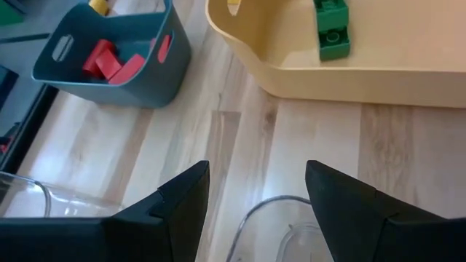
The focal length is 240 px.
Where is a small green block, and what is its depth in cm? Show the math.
Position in the image: (333, 39)
Endpoints: (331, 29), (336, 58)
Apparent size = sqrt((336 - 331)**2 + (58 - 29)**2) = 29 px
Real size ~ 3.2 cm
Depth = focal length * real size / apparent size = 240 * 3.2 / 29 = 26.5 cm
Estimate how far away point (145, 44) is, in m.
0.388
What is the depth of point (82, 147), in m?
0.351
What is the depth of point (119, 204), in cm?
29.4
